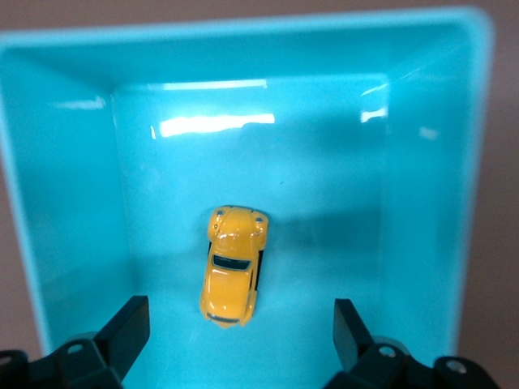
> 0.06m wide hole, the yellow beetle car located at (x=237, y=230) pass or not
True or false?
true
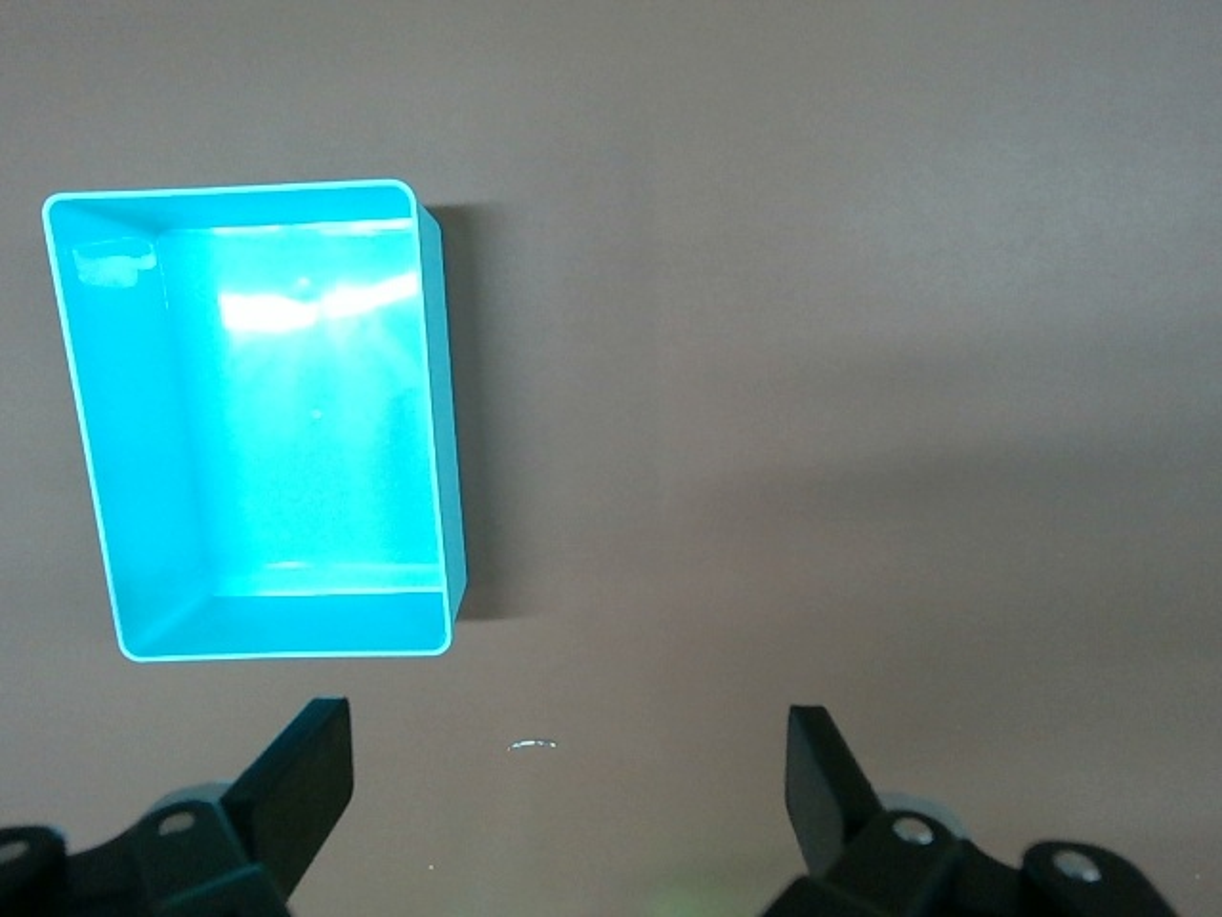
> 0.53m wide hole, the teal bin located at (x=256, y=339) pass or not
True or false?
true
